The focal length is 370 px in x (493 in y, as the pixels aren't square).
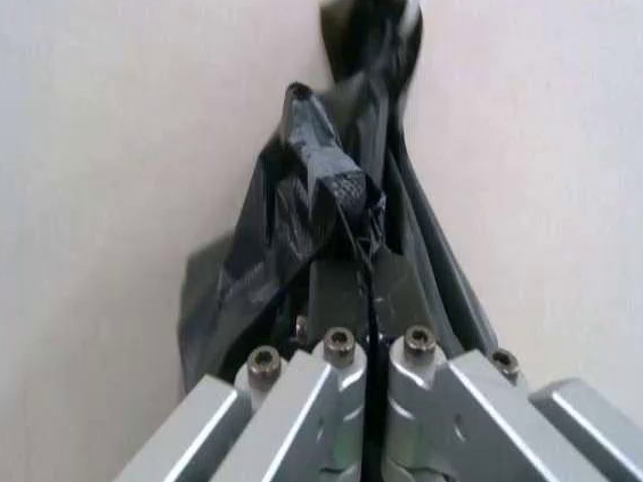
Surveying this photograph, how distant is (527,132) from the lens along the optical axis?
30.0cm

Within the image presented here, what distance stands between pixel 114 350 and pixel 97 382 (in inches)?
0.94

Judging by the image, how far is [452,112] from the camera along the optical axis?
10.74 inches

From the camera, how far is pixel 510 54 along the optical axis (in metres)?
0.271

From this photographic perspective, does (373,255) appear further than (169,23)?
No

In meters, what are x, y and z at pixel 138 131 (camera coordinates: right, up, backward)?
(-0.107, 0.048, -0.217)

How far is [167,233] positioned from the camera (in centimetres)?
24.2

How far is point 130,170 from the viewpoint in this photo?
0.223 meters

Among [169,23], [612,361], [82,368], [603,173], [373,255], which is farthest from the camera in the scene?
[612,361]

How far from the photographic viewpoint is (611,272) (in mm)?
394

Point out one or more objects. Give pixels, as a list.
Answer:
- garbage bag [292, 233]

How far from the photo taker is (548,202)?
333 millimetres

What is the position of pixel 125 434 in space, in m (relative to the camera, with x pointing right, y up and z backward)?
(-0.151, -0.112, -0.284)

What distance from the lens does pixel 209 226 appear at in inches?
9.83

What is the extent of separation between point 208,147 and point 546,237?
308 millimetres

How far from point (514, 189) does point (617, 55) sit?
11.1 cm

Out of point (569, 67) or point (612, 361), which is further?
point (612, 361)

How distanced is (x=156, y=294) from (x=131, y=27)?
0.415 feet
